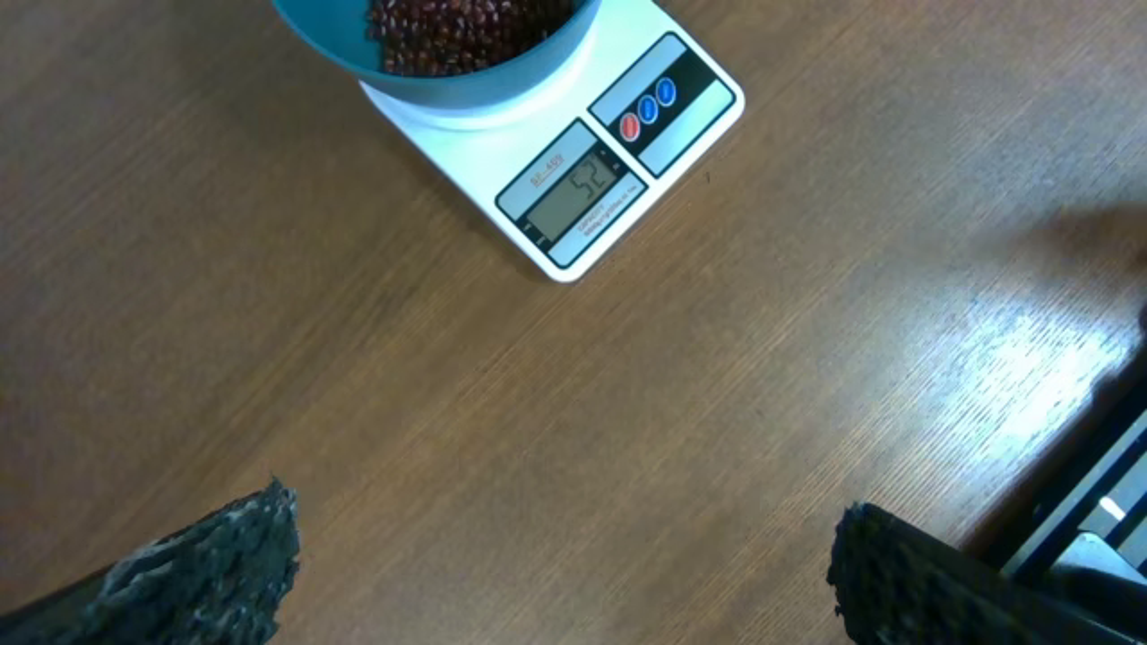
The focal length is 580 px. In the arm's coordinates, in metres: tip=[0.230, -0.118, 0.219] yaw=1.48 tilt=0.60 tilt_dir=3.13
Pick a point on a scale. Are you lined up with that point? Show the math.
Scale: at (567, 158)
Spot straight below the gripper: (594, 443)
Offset right in the image ≈ -0.015 m
Offset up in the image ≈ 0.156 m
Image right, in the arm's axes = (cos(yaw), sin(yaw)) = (cos(1.48), sin(1.48)) = (0.091, 0.996)
Image up, in the arm's axes = (-sin(yaw), cos(yaw)) = (-0.996, 0.091)
Move = offset right * image right + offset up * image up = -0.015 * (0.091, 0.996) + 0.156 * (-0.996, 0.091) = (-0.157, -0.001) m
New position = tip + move = (0.230, -0.118) + (-0.157, -0.001) = (0.073, -0.119) m
Length of the move = sqrt((-0.157)^2 + (-0.001)^2) = 0.157 m
Lined up (within 0.02 m)? 0.157 >= 0.02, so no
